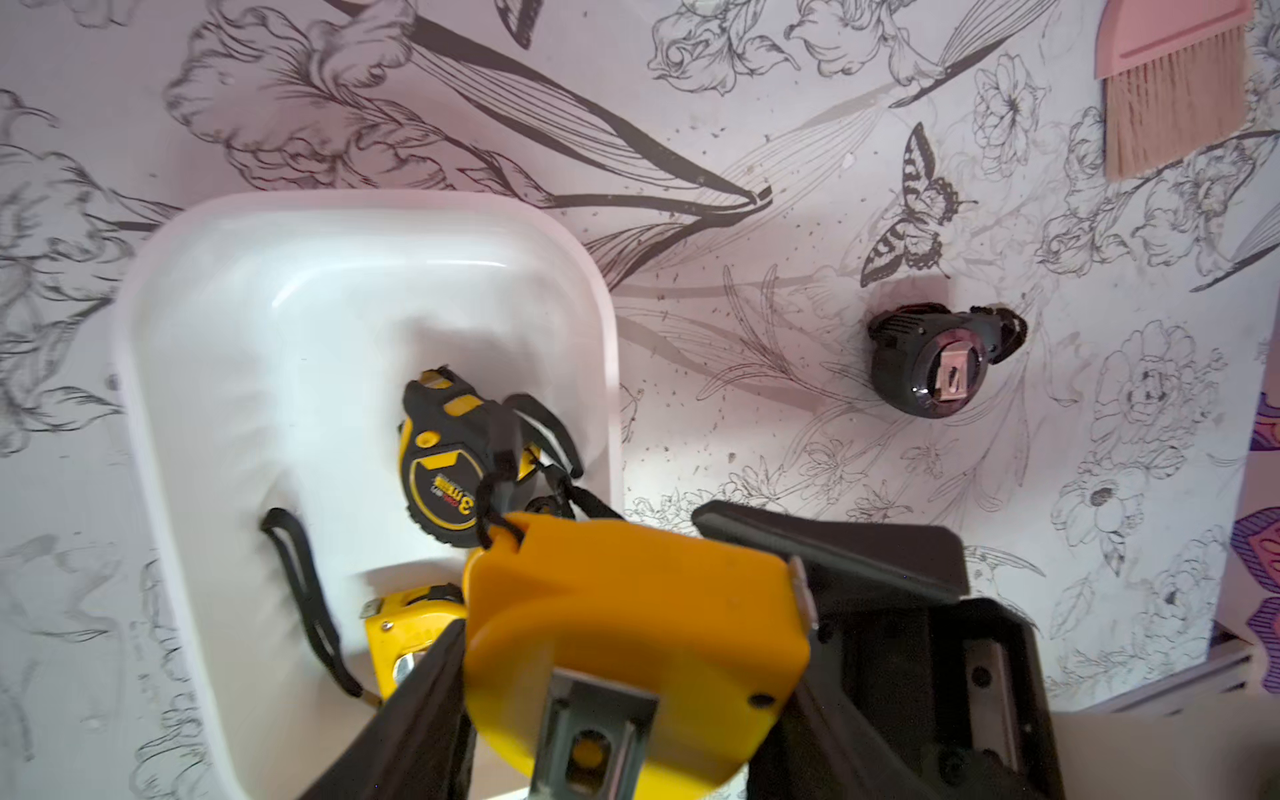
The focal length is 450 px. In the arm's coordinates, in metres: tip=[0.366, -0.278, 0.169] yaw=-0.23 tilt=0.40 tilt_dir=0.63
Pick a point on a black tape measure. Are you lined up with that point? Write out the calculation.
Black tape measure: at (447, 445)
Where the gripper would land: (625, 647)
Gap right in the picture ~ -0.047 m
Gap up in the picture ~ 0.014 m
Picture right, in the arm's axes = (cos(yaw), sin(yaw)) = (cos(-0.23), sin(-0.23)) = (0.974, -0.228)
Picture up, in the arm's axes = (-sin(yaw), cos(yaw)) = (0.228, 0.974)
Move = gap right * picture right + gap up * picture up = -0.047 * (0.974, -0.228) + 0.014 * (0.228, 0.974) = (-0.043, 0.024) m
Goal = tip + move = (0.366, -0.278) + (-0.043, 0.024) = (0.323, -0.254) m
Distance to move = sqrt((-0.043)**2 + 0.024**2) = 0.049 m
Lined up (within 0.02 m)? 0.049 >= 0.02, so no
